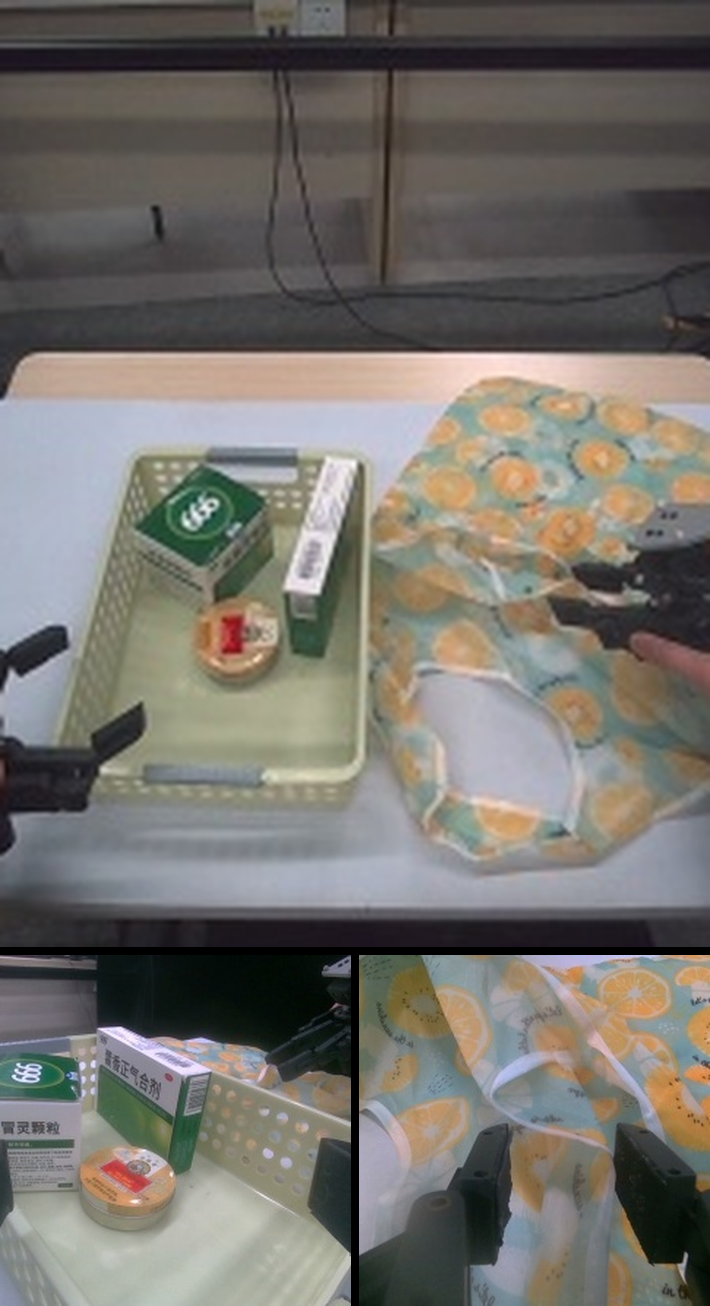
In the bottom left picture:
**So how much further back is the surface at (x=230, y=1129) than the tin located at (x=129, y=1183), then? (Unit: inches)**
2.4

**Between the surface at (x=284, y=1273) and the tin located at (x=129, y=1183), what's the distance? (Unit: inches)**
4.5

**depth from camera for the surface at (x=113, y=1163)
(Unit: inches)**
9.2

**Check whether the distance from the camera to the surface at (x=284, y=1273) exceeds 4 in. (yes/no)**
yes

**For my depth test, please say which of the surface at (x=88, y=1264) and the surface at (x=314, y=1100) is the farther object.**
surface at (x=314, y=1100)

**in the picture how much farther away the surface at (x=110, y=983) is than the surface at (x=87, y=1065)
(Unit: inches)**
47.9

**Any idea how far the surface at (x=87, y=1065) is from the surface at (x=113, y=1163)? (Unit: inches)**
5.7

**What is the distance between the surface at (x=314, y=1100) and the surface at (x=230, y=1129), measured point to point? (Unit: inches)**
8.3

